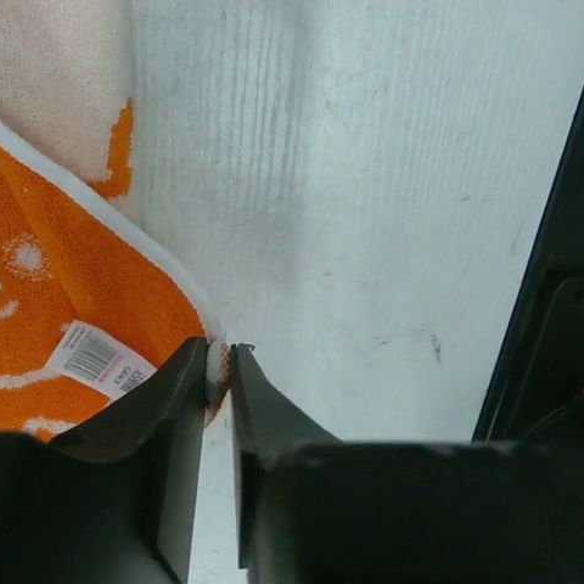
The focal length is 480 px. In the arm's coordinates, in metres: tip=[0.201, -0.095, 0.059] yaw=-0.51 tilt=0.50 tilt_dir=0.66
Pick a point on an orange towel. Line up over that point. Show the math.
Orange towel: at (6, 293)
Where the gripper would land: (205, 315)
Gap right in the image ≈ -0.070 m
Gap up in the image ≈ 0.007 m
Image right, in the arm's axes = (cos(yaw), sin(yaw)) = (cos(-0.51), sin(-0.51)) = (0.873, -0.488)
Image up, in the arm's axes = (-sin(yaw), cos(yaw)) = (0.488, 0.873)
Move = gap right * image right + gap up * image up = -0.070 * (0.873, -0.488) + 0.007 * (0.488, 0.873) = (-0.058, 0.040) m
Target = tip + move = (0.201, -0.095) + (-0.058, 0.040) = (0.143, -0.055) m
Length of the move = sqrt((-0.058)^2 + 0.040^2) = 0.070 m
Lined up before moving (within 0.02 m)? 0.070 >= 0.02, so no
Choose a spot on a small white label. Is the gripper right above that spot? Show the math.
Small white label: at (104, 360)
Where the gripper would land: (205, 315)
Gap right in the image ≈ -0.039 m
Gap up in the image ≈ -0.019 m
Image right, in the arm's axes = (cos(yaw), sin(yaw)) = (cos(-0.51), sin(-0.51)) = (0.873, -0.488)
Image up, in the arm's axes = (-sin(yaw), cos(yaw)) = (0.488, 0.873)
Move = gap right * image right + gap up * image up = -0.039 * (0.873, -0.488) + (-0.019) * (0.488, 0.873) = (-0.043, 0.002) m
Target = tip + move = (0.201, -0.095) + (-0.043, 0.002) = (0.158, -0.093) m
Length of the move = sqrt((-0.043)^2 + 0.002^2) = 0.043 m
Lined up (within 0.02 m)? 0.043 >= 0.02, so no
